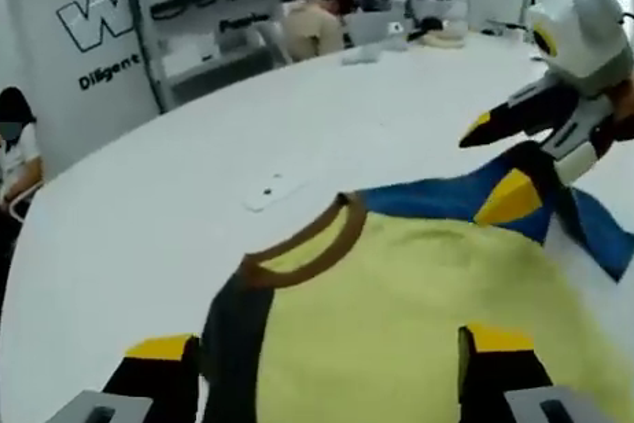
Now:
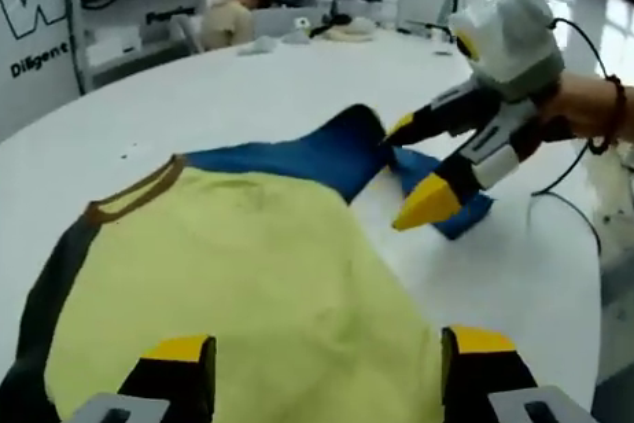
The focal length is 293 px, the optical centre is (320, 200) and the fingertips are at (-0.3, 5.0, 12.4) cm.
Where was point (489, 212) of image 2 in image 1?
out of view
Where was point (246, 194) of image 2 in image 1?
[452, 247]
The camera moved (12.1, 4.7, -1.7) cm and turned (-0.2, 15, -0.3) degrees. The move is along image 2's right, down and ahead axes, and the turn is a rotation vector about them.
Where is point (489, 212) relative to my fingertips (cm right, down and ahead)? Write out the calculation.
In image 1: out of view, so can't triangulate
Depth ≈ 27.8 cm
Right of the camera ≈ 18.2 cm
Down from the camera ≈ 1.3 cm
Offset = (right, down, depth) − fingertips = (18.2, 1.3, 27.8) − (-0.3, 5.0, 12.4) = (18.5, -3.7, 15.4) cm
Between the fingers? no
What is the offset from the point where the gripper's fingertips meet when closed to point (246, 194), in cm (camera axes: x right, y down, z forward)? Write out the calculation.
In image 1: (452, 247)
Lens distortion: too large to triangulate
Depth ≈ 27.9 cm
Right of the camera ≈ -7.2 cm
Down from the camera ≈ -0.6 cm
Offset = (right, down, depth) − fingertips = (-7.2, -0.6, 27.9) − (-0.3, 5.0, 12.4) = (-6.9, -5.6, 15.5) cm
Between the fingers? no
